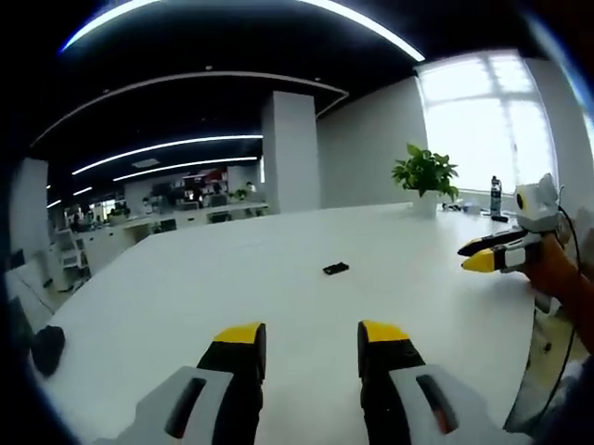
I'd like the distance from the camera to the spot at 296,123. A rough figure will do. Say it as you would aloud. Two hundred fifty-four centimetres
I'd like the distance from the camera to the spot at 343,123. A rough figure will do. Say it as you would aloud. Three hundred three centimetres
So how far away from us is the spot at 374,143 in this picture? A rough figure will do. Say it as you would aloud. Two hundred fifty-nine centimetres
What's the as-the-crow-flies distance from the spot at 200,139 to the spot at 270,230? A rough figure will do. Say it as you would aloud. Four hundred forty-seven centimetres
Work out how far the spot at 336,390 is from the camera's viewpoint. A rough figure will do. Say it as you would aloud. Eleven centimetres
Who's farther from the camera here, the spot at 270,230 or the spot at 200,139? The spot at 200,139
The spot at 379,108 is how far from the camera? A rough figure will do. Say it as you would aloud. Two hundred thirty-five centimetres
